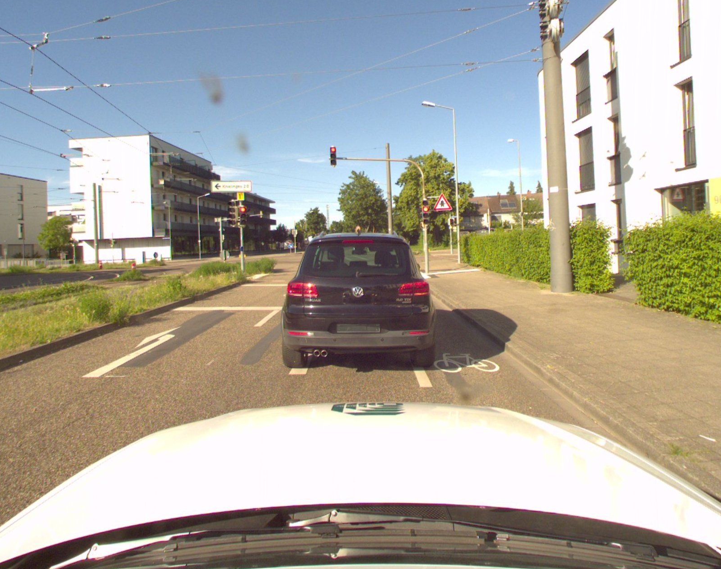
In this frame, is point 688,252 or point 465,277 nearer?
point 688,252

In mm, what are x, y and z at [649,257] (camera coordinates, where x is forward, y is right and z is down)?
(7858, 5189, -503)

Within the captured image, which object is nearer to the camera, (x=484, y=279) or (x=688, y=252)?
(x=688, y=252)

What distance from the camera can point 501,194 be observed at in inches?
2973

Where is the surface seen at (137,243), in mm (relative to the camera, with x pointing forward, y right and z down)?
(58460, -29866, -5617)

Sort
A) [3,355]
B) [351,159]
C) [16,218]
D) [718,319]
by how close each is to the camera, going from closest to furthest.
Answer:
[3,355] < [718,319] < [351,159] < [16,218]

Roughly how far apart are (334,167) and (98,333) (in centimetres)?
1364

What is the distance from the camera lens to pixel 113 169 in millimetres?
55802

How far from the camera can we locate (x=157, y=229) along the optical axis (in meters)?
56.5

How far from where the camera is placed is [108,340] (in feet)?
23.3

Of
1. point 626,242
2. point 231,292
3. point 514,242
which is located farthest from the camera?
point 514,242

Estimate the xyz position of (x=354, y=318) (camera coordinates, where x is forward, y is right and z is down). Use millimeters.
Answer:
(4668, -65, 337)

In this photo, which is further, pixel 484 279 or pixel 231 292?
pixel 484 279

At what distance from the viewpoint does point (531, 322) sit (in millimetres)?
7291

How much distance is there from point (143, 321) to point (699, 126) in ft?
45.4

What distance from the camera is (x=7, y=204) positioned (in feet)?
207

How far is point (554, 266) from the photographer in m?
10.8

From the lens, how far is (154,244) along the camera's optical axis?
191ft

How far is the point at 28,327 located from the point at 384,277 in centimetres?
641

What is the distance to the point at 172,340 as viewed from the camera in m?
7.11

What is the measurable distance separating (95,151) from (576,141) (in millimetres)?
59080

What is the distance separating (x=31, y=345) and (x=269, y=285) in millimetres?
9620

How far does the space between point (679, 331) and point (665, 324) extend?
1.77 feet
